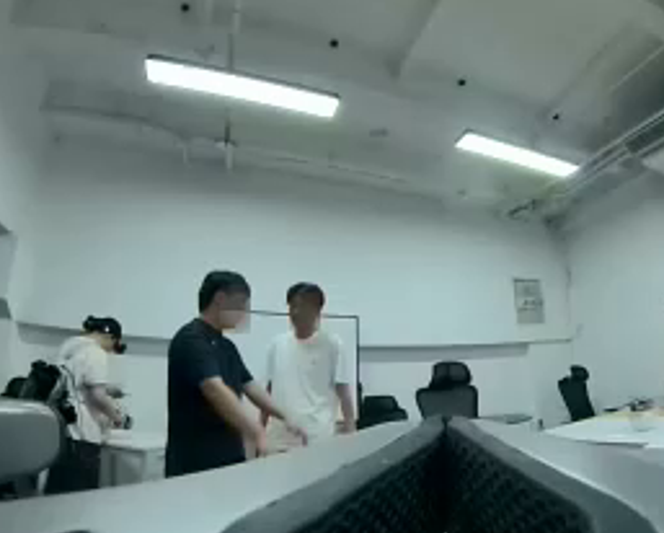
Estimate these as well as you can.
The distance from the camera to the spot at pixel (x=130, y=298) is 3.55 m.
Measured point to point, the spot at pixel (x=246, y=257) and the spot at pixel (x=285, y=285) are 0.45 m apart.
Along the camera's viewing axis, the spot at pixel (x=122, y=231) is 3.65 m out.
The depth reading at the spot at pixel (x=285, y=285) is 3.85 m.
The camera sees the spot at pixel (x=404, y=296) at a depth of 4.06 m.
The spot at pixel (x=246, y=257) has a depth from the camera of 3.84 m.
